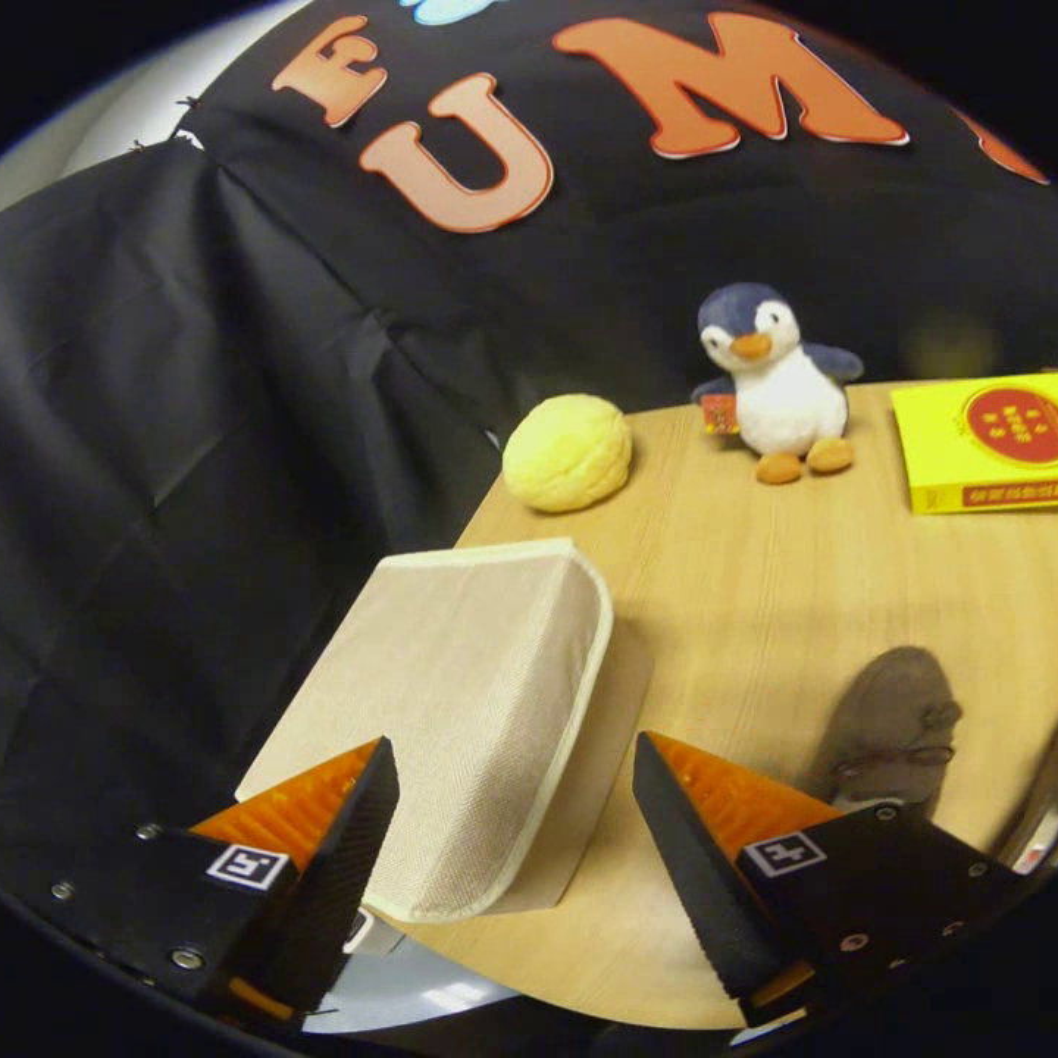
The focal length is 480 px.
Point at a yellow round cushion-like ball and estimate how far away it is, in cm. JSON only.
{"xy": [567, 451], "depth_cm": 54.1}
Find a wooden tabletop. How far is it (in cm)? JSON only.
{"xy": [776, 588], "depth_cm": 38.6}
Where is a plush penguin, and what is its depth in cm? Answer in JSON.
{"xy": [776, 385], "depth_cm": 40.8}
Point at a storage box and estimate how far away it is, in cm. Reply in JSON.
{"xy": [454, 704], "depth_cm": 25.2}
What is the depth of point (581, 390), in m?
0.902
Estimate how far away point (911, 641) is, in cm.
27.4
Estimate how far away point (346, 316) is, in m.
0.877
